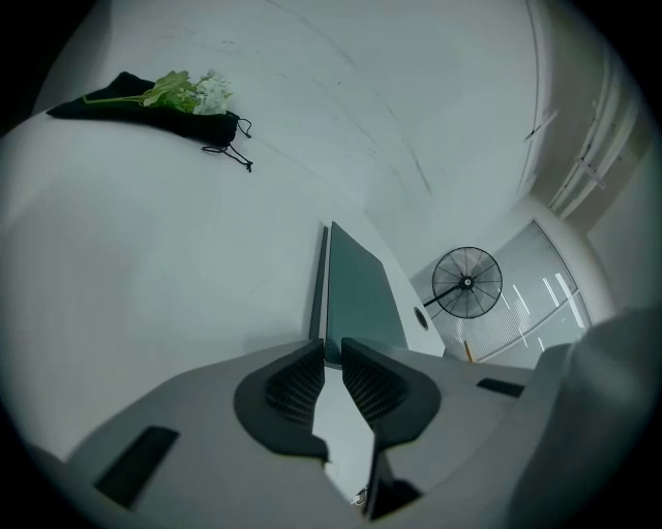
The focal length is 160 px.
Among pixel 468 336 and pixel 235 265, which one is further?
pixel 468 336

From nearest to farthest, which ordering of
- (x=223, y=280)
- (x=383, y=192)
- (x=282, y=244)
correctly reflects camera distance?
(x=223, y=280) < (x=282, y=244) < (x=383, y=192)

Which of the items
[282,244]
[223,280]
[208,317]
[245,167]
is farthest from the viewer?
[245,167]

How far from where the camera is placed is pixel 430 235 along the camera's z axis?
1077mm

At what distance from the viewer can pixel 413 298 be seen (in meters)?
0.409

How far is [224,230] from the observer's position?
0.407 ft

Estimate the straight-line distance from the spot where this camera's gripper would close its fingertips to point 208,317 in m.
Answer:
0.091

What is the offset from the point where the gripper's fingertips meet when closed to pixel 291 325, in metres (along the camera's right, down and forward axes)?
(-0.040, -0.006, 0.008)

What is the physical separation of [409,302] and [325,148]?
19.41 inches

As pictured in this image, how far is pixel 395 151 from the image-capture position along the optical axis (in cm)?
46.5

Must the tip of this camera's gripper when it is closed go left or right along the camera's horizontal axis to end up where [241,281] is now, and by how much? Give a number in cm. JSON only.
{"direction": "left", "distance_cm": 7.7}

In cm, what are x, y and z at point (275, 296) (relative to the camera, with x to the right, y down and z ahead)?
(-4.6, 2.5, 12.5)

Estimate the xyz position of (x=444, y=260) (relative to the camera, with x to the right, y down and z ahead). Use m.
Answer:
(1.331, -0.066, 1.611)

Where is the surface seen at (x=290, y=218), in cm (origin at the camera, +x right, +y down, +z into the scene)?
(-5.7, -6.7, 21.0)

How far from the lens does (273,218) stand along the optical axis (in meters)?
0.184

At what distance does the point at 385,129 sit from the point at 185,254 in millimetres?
593

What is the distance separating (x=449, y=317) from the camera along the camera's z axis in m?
1.720

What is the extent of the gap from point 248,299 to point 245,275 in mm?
21

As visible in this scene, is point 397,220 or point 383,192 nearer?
point 383,192

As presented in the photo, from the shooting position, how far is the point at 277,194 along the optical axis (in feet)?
0.742

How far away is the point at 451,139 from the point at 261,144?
0.724 meters

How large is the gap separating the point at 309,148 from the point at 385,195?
387 millimetres

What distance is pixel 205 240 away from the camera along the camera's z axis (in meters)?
0.106

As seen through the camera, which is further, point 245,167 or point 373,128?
point 373,128

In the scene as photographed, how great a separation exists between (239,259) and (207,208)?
0.215ft

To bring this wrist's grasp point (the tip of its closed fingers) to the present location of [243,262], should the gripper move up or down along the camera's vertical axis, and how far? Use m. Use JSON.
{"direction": "up", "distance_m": 0.056}

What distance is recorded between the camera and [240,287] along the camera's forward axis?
10.7 cm
